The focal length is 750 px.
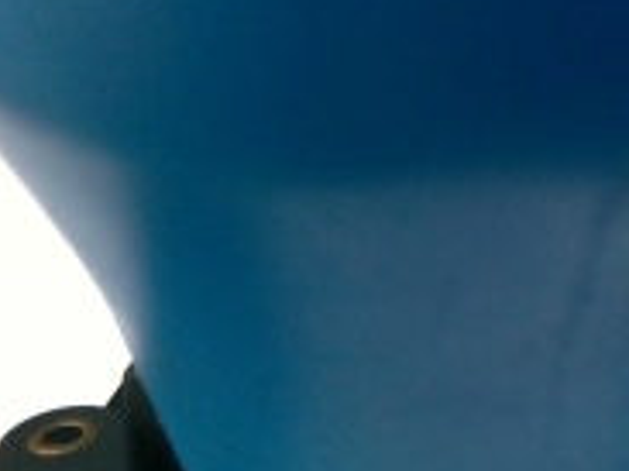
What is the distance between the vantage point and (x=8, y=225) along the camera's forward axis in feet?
0.84

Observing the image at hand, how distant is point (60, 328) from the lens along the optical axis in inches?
8.67

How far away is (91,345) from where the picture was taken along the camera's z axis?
0.21m

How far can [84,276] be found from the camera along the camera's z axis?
23.4cm

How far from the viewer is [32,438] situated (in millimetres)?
77

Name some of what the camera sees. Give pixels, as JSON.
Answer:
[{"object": "blue bottle", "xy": [458, 273]}]

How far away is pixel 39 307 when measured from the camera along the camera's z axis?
0.23 metres
